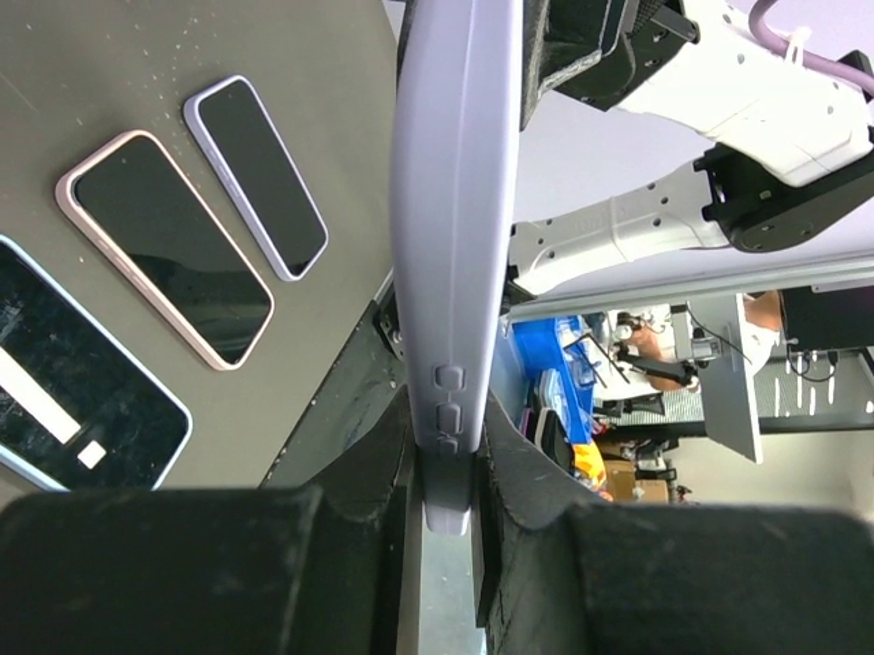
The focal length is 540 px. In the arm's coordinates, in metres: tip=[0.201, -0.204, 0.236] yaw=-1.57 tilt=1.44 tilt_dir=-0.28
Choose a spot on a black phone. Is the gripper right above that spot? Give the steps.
Black phone: at (89, 422)
Going straight down, the gripper lands at: (20, 449)
Error right in the image: about 0.027 m
Error up in the image: about 0.018 m
Image right, in the arm's axes = (cos(yaw), sin(yaw)) = (cos(-1.57), sin(-1.57)) = (0.001, -1.000)
Image up, in the arm's axes = (-sin(yaw), cos(yaw)) = (1.000, 0.001)
Move = error right * image right + error up * image up = 0.027 * (0.001, -1.000) + 0.018 * (1.000, 0.001) = (0.018, -0.027) m
New position = tip + move = (0.201, -0.204) + (0.018, -0.027) = (0.219, -0.231) m
Length of the move = sqrt(0.018^2 + (-0.027)^2) = 0.032 m
Lined up (within 0.02 m)? 0.032 >= 0.02, so no
